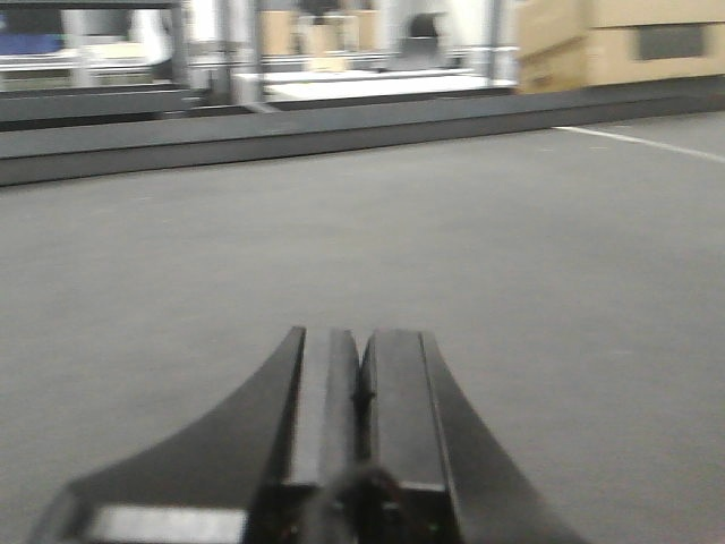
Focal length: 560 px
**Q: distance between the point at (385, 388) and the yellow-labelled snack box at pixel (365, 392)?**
not in the image

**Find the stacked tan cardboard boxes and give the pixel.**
(633, 45)

